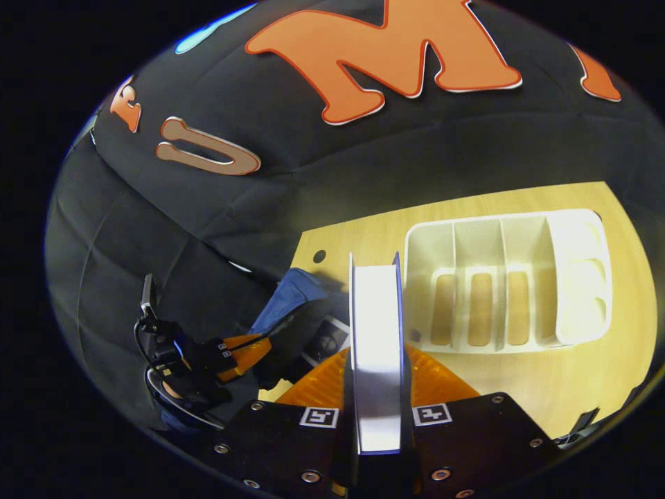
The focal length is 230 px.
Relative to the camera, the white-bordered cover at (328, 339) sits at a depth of 535 mm.
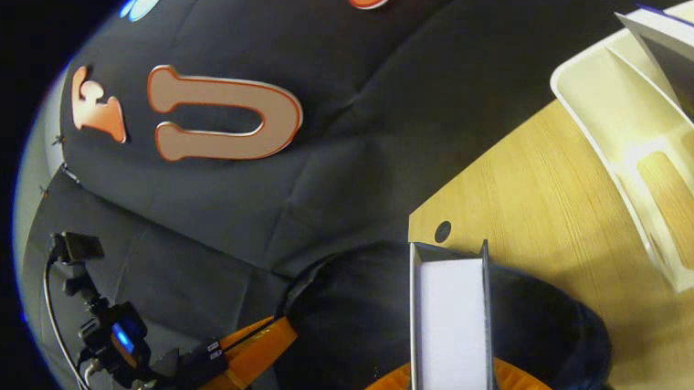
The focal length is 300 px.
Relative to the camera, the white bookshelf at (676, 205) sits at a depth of 167 mm.
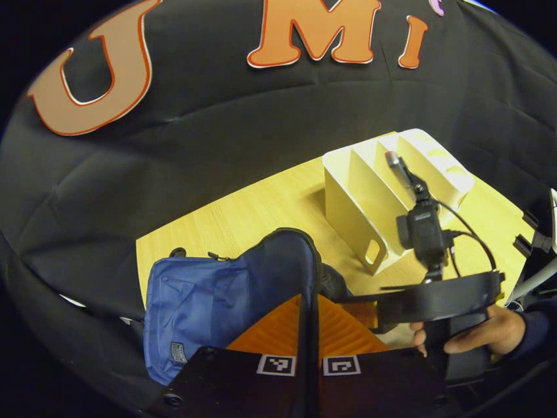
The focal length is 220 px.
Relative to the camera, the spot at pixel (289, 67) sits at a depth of 392 mm.
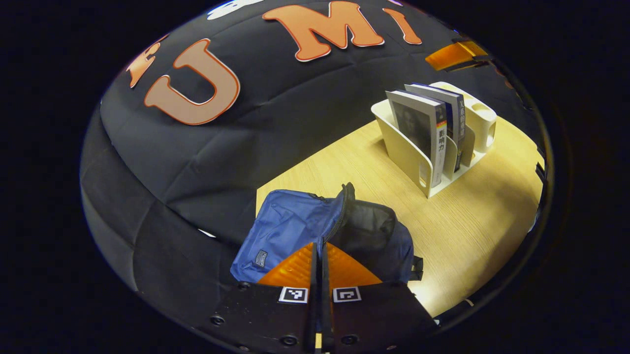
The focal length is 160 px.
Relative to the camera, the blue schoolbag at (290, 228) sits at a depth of 365 mm.
